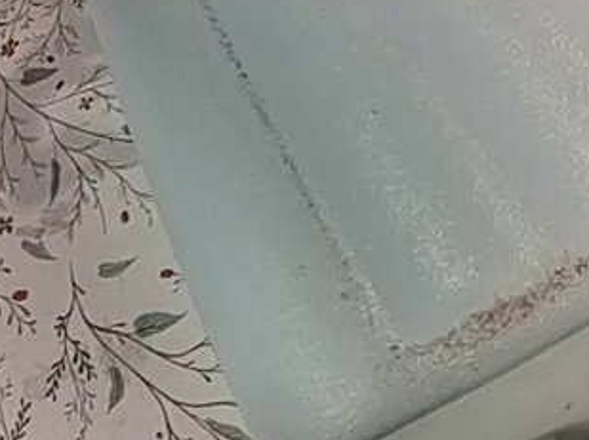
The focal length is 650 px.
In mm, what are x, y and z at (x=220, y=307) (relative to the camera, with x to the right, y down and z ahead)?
(-13, 15, 111)

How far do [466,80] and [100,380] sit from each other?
0.991 feet

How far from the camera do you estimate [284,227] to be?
0.110 metres

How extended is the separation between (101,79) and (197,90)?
353mm

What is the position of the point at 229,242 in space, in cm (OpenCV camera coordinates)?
(-1.1, 0.4, 11.3)

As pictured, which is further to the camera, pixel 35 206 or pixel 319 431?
pixel 35 206

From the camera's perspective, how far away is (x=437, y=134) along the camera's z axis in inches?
4.34

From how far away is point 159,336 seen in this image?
1.177 ft

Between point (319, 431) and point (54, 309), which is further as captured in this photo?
point (54, 309)

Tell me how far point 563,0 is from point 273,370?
89 mm

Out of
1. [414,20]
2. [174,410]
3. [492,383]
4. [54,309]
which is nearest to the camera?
[492,383]

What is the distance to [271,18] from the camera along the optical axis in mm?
127

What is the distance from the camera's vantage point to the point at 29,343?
0.370 meters

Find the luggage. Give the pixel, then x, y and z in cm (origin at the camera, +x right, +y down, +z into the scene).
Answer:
(464, 75), at (3.1, -2.6, 11.4)

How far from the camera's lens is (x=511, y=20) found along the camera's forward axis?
117 mm

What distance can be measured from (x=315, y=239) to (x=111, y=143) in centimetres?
34.1

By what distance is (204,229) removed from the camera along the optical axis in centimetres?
11.6

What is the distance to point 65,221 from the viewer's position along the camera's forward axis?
402 mm
